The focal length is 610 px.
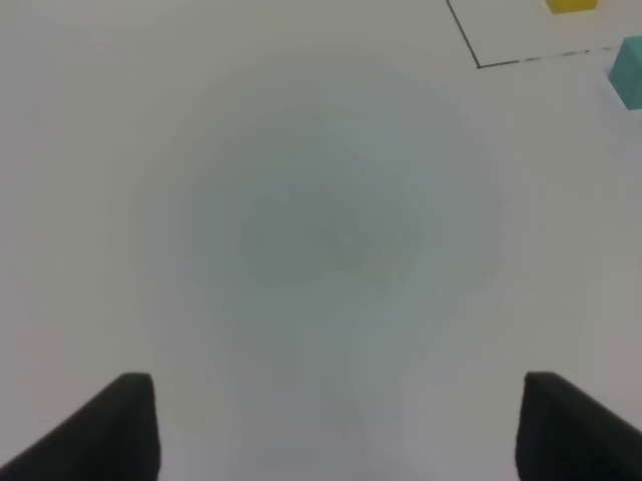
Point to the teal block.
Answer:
[630, 71]

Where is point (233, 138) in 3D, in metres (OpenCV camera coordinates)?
(-0.072, -0.081, 0.469)

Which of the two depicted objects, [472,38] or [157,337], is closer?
[157,337]

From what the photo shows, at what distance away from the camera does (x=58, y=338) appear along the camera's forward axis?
371 millimetres

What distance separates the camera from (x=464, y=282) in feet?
1.306

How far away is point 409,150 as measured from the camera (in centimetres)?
46.4

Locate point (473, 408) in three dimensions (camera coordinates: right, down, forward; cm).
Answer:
(8.4, 9.4, 35.0)

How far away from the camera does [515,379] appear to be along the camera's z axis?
14.17 inches

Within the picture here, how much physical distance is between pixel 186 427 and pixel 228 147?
0.214m

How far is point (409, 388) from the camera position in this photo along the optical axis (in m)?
0.356

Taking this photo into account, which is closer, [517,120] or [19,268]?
[19,268]

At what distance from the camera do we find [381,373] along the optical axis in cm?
36.1

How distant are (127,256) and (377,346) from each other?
0.576 ft

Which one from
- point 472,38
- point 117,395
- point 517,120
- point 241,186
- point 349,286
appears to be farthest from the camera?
point 472,38

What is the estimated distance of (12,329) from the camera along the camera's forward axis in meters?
0.374

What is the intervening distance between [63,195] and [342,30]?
0.277 m

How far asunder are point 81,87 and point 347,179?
0.770 ft

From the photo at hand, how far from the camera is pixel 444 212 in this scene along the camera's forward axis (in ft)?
1.412
